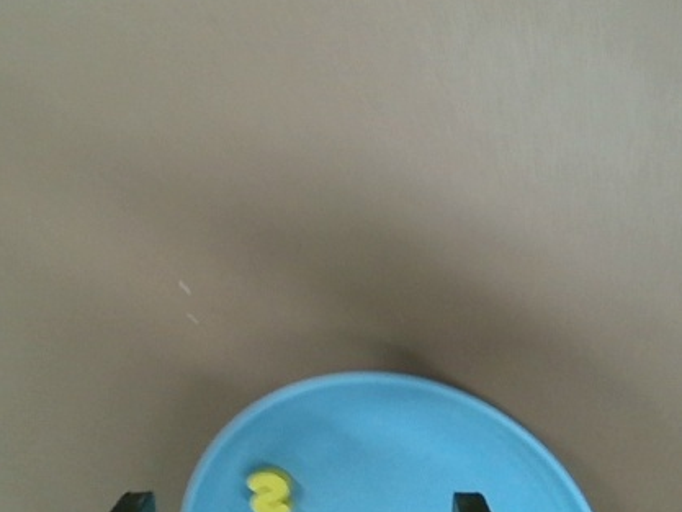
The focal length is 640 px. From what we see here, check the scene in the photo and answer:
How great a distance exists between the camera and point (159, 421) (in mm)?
327

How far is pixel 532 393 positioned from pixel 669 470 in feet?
0.22

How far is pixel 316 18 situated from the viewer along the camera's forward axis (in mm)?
281

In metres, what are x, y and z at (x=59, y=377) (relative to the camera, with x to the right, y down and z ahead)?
(-0.151, 0.065, 0.337)

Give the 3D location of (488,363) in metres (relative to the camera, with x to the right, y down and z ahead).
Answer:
(0.066, 0.049, 0.284)

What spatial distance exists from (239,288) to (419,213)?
9.4 centimetres

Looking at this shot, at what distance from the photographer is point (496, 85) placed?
26.8 centimetres

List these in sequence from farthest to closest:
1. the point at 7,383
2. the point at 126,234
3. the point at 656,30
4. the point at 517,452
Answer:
the point at 7,383 → the point at 126,234 → the point at 517,452 → the point at 656,30

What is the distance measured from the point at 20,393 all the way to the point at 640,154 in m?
0.33

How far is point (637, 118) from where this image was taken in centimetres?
25.7

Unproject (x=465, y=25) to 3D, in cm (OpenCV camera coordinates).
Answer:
(5.2, -9.6, 26.7)

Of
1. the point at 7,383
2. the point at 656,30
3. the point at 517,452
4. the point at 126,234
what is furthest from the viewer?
the point at 7,383

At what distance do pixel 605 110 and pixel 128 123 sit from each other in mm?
216

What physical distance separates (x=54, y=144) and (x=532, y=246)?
23.6 centimetres

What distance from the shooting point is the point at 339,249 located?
29.2 cm

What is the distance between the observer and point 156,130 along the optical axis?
1.000ft

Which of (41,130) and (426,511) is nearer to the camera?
(426,511)

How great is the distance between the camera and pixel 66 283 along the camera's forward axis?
0.33 meters

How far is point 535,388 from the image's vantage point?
28.0 centimetres

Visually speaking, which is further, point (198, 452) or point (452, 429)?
point (198, 452)

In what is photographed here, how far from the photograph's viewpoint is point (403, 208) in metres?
0.28

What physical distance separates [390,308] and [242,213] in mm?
82

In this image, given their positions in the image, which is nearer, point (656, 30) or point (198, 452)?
point (656, 30)
